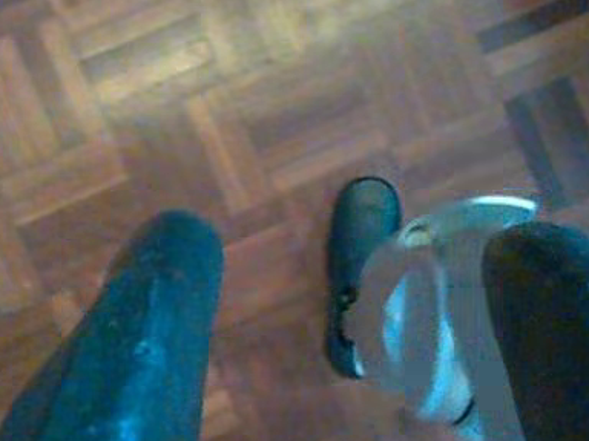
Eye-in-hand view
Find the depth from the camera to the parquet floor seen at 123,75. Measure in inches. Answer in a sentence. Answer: The parquet floor seen at 123,75 sits 25.1 inches from the camera.
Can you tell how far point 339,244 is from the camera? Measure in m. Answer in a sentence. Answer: Measured from the camera, point 339,244 is 0.613 meters away.
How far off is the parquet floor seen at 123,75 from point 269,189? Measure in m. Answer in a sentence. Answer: The direct distance between point 269,189 and the parquet floor seen at 123,75 works out to 0.190 meters.
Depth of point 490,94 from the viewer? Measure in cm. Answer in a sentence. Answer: In this image, the depth of point 490,94 is roughly 63.1 centimeters.
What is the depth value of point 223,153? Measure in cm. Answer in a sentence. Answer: Point 223,153 lies at roughly 63.9 centimeters from the camera.
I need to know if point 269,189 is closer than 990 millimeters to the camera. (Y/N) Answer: Y.
